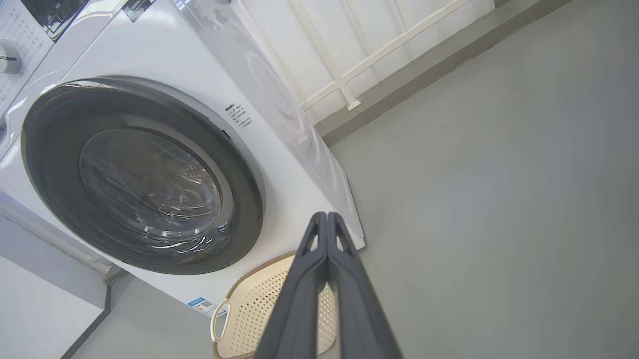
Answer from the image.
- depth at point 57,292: 1248 mm
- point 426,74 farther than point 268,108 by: 683 mm
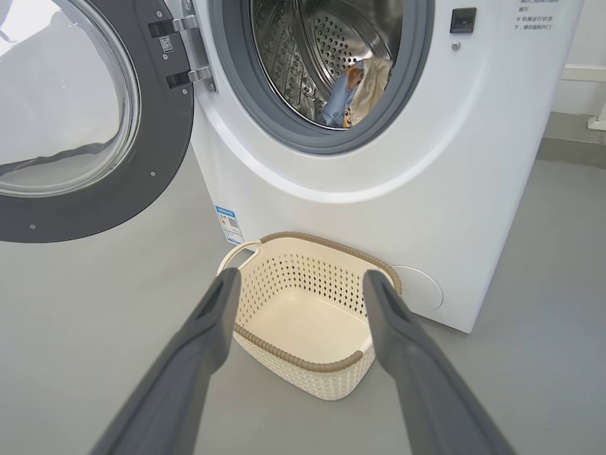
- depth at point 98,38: 388 mm
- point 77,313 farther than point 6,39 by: 325 mm
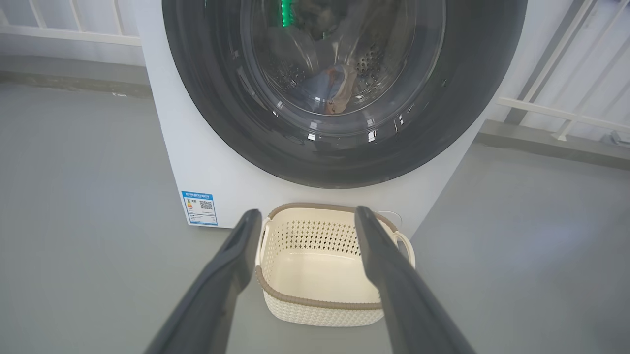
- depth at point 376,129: 422 mm
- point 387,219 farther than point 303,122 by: 149 mm
